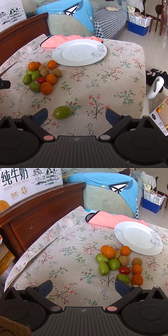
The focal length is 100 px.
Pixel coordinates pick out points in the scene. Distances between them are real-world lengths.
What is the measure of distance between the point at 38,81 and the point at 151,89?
0.62 m

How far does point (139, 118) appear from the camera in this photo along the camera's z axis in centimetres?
18.1

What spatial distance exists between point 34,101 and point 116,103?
0.661ft

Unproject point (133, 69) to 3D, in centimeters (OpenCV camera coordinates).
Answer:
(16.0, -4.7, 27.9)

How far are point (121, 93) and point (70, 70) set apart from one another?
16.0cm

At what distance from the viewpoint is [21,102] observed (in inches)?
8.74

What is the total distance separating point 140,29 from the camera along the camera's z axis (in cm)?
126.7

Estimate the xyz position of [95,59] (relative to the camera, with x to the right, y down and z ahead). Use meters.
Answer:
(0.037, -0.078, 0.299)

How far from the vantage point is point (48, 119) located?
0.626ft

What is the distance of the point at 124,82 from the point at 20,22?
55.0 cm

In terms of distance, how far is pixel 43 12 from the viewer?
47.6cm

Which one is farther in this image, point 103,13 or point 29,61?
point 103,13

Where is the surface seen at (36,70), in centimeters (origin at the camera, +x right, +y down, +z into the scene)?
(-14.9, -4.5, 28.0)

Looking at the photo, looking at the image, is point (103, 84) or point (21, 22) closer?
point (103, 84)

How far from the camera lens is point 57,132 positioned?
17.2 cm

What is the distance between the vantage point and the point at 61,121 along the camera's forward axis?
18.8 cm

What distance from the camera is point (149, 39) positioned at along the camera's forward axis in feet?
4.11

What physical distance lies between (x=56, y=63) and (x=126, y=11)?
1.85m

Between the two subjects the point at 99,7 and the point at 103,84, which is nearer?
the point at 103,84

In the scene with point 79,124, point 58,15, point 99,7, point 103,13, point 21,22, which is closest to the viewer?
point 79,124

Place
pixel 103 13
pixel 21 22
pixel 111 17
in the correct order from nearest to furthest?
pixel 21 22, pixel 111 17, pixel 103 13

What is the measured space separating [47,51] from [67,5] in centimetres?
29.3

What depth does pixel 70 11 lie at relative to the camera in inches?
16.33
